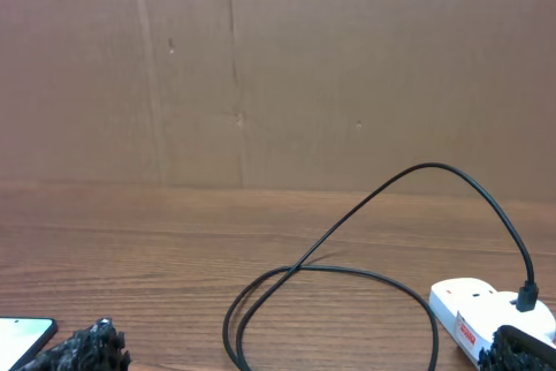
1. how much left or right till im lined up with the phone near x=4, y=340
0.270m left.
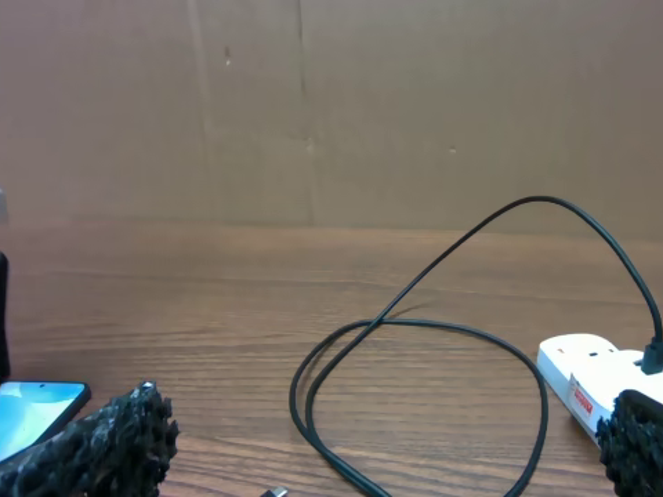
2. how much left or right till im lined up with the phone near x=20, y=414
0.271m left.
